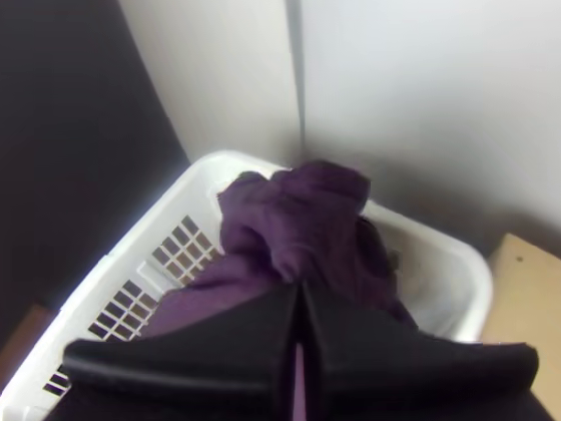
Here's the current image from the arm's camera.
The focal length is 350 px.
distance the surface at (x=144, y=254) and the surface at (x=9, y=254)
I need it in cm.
About 57.4 centimetres.

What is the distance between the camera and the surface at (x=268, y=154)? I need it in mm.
It's about 804 millimetres away.

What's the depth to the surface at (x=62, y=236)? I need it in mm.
About 838 millimetres from the camera.

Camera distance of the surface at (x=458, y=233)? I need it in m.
Approximately 0.571 metres.

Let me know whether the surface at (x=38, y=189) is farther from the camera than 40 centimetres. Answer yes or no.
yes

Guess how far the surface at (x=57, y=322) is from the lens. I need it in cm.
About 38.5 centimetres from the camera.

